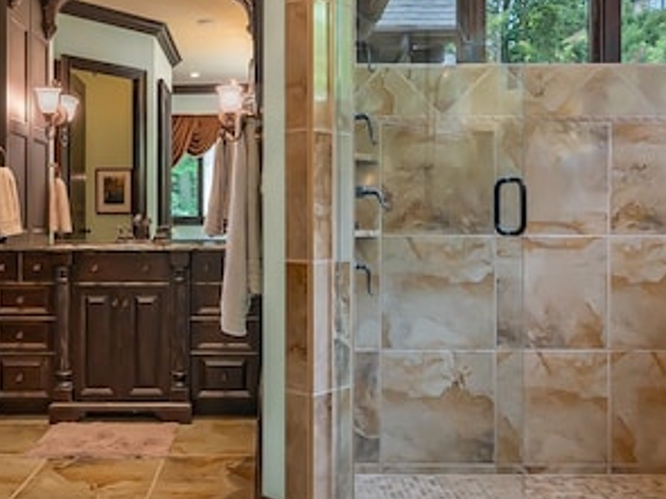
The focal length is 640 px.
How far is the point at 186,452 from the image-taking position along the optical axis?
283cm

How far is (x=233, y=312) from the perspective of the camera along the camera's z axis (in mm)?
2065

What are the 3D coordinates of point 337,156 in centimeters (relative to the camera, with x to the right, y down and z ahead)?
(1, -23, 160)

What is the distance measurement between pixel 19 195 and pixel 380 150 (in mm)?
2280

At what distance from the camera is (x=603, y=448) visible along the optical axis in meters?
2.69

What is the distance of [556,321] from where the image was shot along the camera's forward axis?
268 centimetres

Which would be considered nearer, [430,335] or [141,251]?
[430,335]

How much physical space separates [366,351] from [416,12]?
4.29 feet

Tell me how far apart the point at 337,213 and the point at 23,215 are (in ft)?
8.88

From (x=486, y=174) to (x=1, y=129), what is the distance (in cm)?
254

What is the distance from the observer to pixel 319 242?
1555mm

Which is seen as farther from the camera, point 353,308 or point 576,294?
point 576,294

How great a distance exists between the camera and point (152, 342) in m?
3.24

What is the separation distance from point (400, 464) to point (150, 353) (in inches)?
55.6

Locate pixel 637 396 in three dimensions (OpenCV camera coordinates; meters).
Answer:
(1.23, 0.59, 2.69)

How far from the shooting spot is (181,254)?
127 inches

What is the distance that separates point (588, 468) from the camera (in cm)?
269

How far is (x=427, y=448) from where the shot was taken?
8.35ft

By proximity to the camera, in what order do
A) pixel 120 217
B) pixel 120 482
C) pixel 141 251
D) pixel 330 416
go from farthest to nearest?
1. pixel 120 217
2. pixel 141 251
3. pixel 120 482
4. pixel 330 416

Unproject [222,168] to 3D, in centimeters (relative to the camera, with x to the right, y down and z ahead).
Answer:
(-46, -34, 263)

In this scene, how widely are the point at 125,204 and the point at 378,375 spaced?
8.52 ft

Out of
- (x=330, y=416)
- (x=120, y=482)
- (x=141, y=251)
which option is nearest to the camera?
(x=330, y=416)
